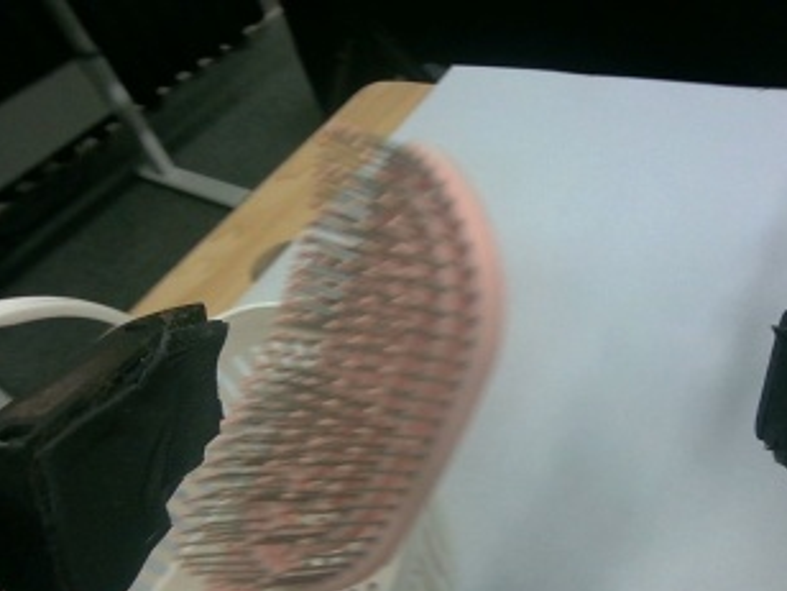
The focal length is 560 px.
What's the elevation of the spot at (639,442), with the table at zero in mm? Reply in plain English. The spot at (639,442) is 0 millimeters above the table.
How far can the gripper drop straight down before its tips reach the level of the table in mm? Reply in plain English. The tool tip's height over the table is 147 millimeters.
